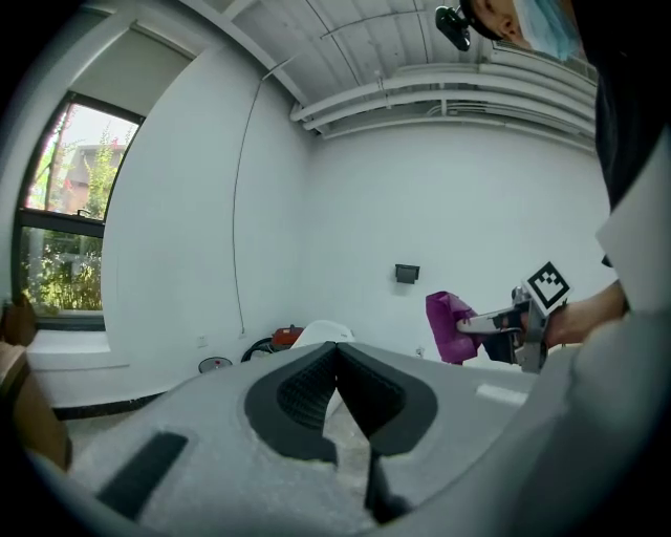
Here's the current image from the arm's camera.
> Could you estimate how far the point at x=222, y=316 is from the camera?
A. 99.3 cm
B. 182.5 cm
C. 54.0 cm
A. 99.3 cm
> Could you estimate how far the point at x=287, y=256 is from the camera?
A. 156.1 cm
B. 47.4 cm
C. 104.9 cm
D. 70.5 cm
A. 156.1 cm
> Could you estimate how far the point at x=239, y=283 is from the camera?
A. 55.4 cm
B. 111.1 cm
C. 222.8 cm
B. 111.1 cm
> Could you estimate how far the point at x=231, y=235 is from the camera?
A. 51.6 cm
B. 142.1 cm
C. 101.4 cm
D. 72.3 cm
C. 101.4 cm
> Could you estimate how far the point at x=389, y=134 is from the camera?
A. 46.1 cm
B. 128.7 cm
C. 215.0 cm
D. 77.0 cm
B. 128.7 cm
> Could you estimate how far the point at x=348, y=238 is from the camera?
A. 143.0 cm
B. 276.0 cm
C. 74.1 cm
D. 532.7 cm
A. 143.0 cm
